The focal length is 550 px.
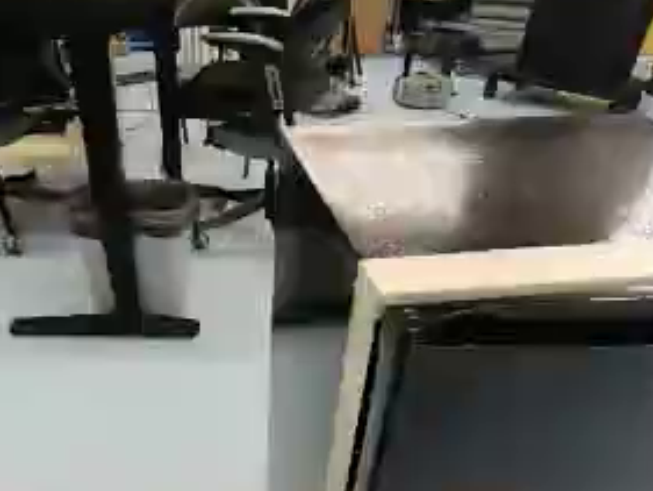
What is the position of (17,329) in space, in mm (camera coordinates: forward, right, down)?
(1545, -921, 234)

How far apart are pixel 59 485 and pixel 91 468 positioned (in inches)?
3.12

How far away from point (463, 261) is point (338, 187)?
0.163 metres

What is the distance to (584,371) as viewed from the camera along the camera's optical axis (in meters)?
0.403

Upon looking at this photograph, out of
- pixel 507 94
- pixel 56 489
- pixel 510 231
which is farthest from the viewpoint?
pixel 507 94

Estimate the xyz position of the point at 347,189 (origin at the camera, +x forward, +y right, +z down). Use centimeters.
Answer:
(55.1, 1.7, -4.7)

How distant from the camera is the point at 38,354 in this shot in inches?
57.71

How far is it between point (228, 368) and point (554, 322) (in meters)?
1.211

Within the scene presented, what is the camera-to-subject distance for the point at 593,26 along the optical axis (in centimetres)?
397.8

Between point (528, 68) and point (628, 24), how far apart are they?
0.558m

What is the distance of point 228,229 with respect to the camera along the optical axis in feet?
7.495

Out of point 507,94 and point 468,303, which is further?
point 507,94

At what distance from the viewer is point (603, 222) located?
0.519 meters

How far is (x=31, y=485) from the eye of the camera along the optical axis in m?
1.060

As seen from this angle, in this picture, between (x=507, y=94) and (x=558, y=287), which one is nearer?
(x=558, y=287)

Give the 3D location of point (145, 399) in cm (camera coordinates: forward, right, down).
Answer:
(134.9, -46.6, 38.8)

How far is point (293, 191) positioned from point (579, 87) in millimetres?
3922

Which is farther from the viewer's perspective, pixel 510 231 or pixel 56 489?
pixel 56 489

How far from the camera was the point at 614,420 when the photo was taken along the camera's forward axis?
0.439m

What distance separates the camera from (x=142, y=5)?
92.9 centimetres

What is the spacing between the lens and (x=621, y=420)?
0.441 metres

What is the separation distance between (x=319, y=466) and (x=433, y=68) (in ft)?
14.493

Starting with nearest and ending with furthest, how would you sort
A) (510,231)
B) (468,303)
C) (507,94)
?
(468,303) → (510,231) → (507,94)
